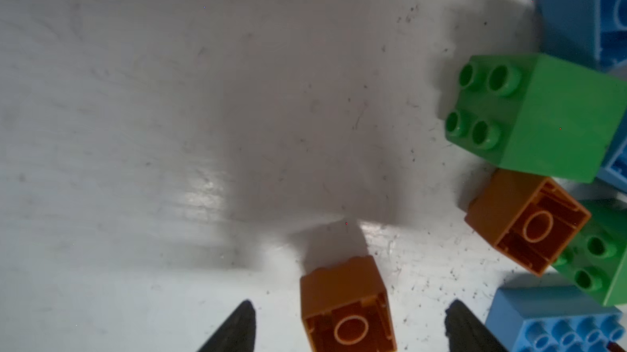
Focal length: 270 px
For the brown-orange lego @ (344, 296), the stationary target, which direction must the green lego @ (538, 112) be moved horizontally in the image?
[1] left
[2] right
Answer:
[1]
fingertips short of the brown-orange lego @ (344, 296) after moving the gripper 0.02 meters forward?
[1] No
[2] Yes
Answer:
[1]
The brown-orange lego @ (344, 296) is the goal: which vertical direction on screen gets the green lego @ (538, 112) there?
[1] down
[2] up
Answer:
[1]
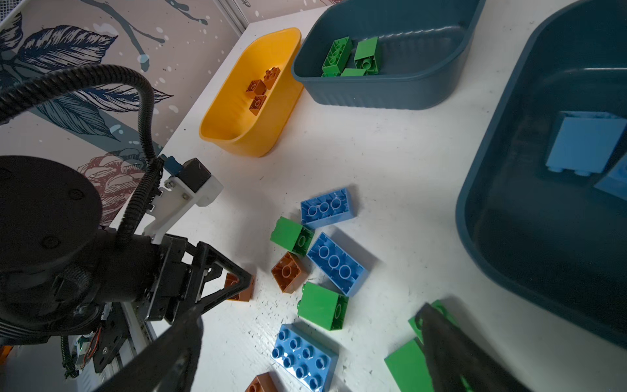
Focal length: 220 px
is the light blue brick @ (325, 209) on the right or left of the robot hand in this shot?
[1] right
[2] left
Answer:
[1]
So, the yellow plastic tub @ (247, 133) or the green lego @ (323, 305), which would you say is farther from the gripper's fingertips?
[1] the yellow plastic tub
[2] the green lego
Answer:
[1]
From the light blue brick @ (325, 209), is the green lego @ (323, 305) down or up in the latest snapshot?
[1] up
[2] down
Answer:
[2]
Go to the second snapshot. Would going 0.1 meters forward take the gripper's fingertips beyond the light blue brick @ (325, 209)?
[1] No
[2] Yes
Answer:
[1]
